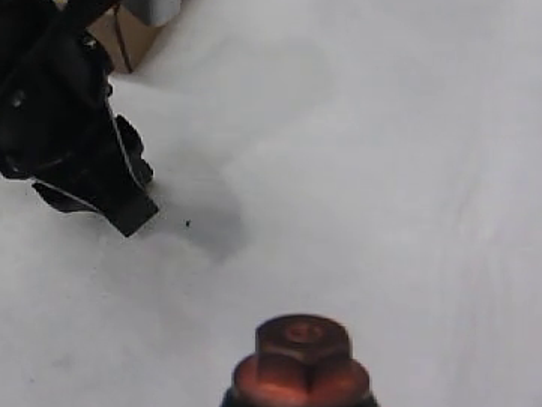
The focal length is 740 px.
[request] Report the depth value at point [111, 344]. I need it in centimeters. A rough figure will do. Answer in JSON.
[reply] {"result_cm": 38}
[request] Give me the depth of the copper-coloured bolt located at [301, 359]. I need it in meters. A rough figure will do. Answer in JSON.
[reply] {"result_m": 0.10}
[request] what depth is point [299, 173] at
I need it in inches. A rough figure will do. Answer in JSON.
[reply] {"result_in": 17}
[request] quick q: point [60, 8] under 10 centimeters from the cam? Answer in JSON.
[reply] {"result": false}
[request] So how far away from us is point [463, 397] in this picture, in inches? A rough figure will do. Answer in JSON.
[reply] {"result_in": 14}
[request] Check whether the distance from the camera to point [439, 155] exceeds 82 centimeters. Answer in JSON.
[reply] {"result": false}
